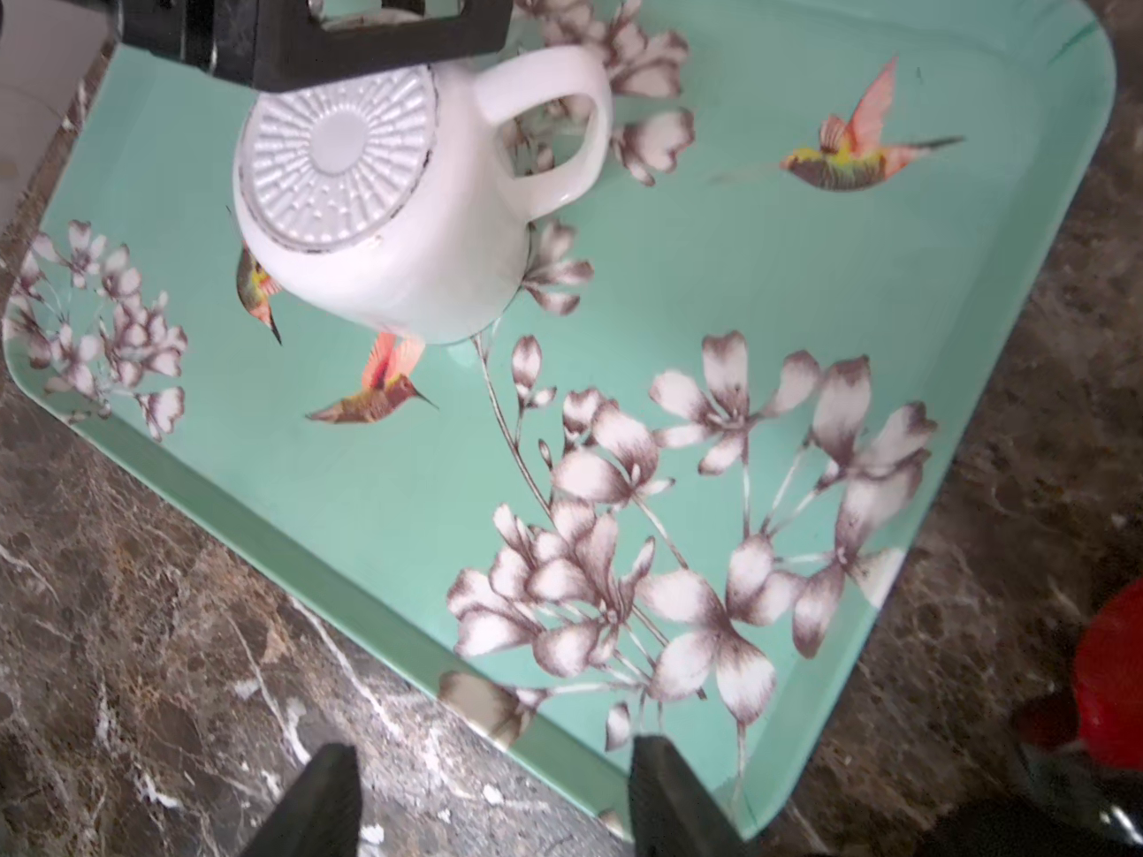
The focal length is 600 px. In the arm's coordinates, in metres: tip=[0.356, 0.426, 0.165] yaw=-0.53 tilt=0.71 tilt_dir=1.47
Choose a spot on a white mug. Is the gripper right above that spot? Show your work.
White mug: pixel (386, 208)
Spot straight below the gripper: (617, 635)
Gap right in the picture ~ -0.050 m
Gap up in the picture ~ 0.125 m
Picture right, in the arm's axes = (cos(yaw), sin(yaw)) = (cos(-0.53), sin(-0.53)) = (0.863, -0.506)
Picture up, in the arm's axes = (-sin(yaw), cos(yaw)) = (0.506, 0.863)
Move = gap right * picture right + gap up * picture up = -0.050 * (0.863, -0.506) + 0.125 * (0.506, 0.863) = (0.020, 0.133) m
Goal = tip + move = (0.356, 0.426) + (0.020, 0.133) = (0.376, 0.559) m
Length of the move = sqrt(0.020**2 + 0.133**2) = 0.134 m
Lined up (within 0.02 m)? 0.134 >= 0.02, so no
